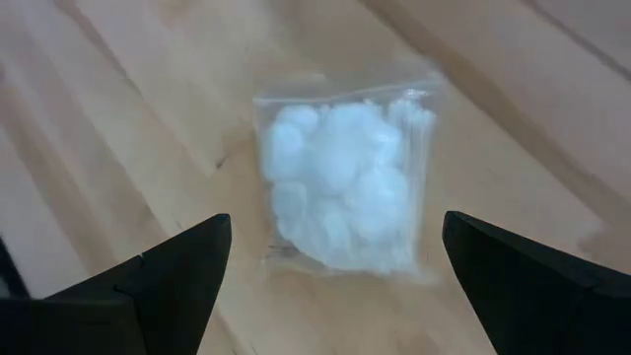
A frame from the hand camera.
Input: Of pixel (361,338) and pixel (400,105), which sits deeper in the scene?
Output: I'd go with pixel (361,338).
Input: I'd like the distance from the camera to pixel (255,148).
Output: I'd estimate 18.3 centimetres.
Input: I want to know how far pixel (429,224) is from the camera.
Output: 15.0 centimetres from the camera.
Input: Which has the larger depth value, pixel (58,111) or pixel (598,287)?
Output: pixel (58,111)
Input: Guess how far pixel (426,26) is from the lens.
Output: 15.2 centimetres from the camera.
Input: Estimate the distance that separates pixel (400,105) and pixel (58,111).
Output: Around 25.7 centimetres, point to point.
